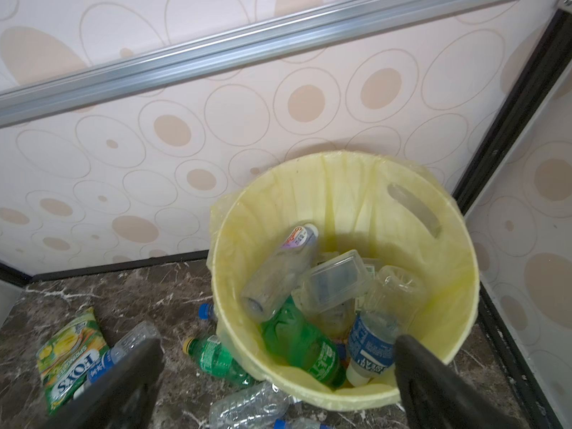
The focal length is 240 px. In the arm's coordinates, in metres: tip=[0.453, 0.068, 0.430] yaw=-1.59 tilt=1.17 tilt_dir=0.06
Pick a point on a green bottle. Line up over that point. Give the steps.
Green bottle: at (293, 338)
Going straight down, the gripper lands at: (305, 386)
Offset right in the picture ≈ -0.021 m
Offset up in the picture ≈ 0.058 m
Picture right, in the arm's axes = (cos(yaw), sin(yaw)) = (cos(-1.59), sin(-1.59)) = (-0.019, -1.000)
Picture up, in the arm's axes = (-sin(yaw), cos(yaw)) = (1.000, -0.019)
Move = offset right × picture right + offset up × picture up = -0.021 × (-0.019, -1.000) + 0.058 × (1.000, -0.019) = (0.058, 0.020) m
Goal = tip + move = (0.453, 0.068) + (0.058, 0.020) = (0.511, 0.088) m
Length of the move = √(0.058² + 0.020²) = 0.061 m
Lined up already (within 0.02 m)? 0.061 ≥ 0.02, so no
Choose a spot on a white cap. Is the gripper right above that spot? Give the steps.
White cap: at (355, 379)
Going straight down, the gripper lands at: (305, 386)
Offset right in the picture ≈ 0.053 m
Offset up in the picture ≈ 0.023 m
Picture right, in the arm's axes = (cos(yaw), sin(yaw)) = (cos(-1.59), sin(-1.59)) = (-0.019, -1.000)
Picture up, in the arm's axes = (-sin(yaw), cos(yaw)) = (1.000, -0.019)
Move = offset right × picture right + offset up × picture up = 0.053 × (-0.019, -1.000) + 0.023 × (1.000, -0.019) = (0.022, -0.053) m
Goal = tip + move = (0.453, 0.068) + (0.022, -0.053) = (0.475, 0.015) m
Length of the move = √(0.022² + (-0.053)²) = 0.057 m
Lined up (within 0.02 m)? 0.057 ≥ 0.02, so no
